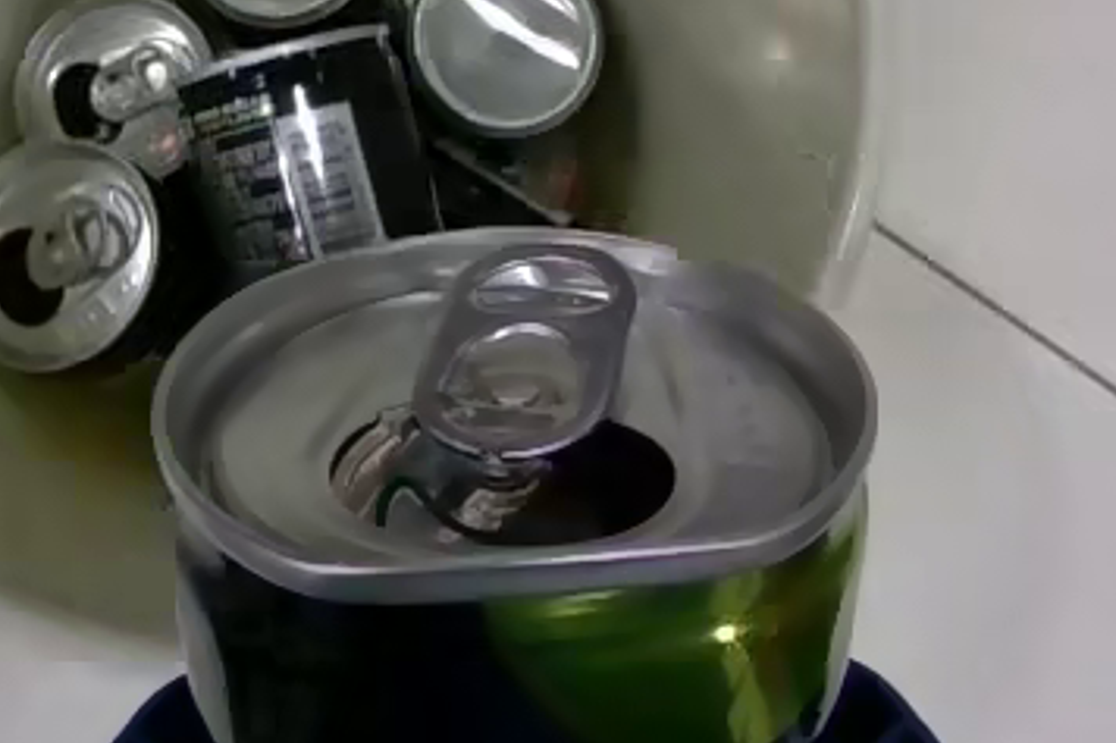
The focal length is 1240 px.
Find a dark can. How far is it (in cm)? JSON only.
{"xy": [42, 255], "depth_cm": 27.6}
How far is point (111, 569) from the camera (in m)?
0.223
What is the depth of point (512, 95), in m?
0.321
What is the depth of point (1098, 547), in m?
0.433
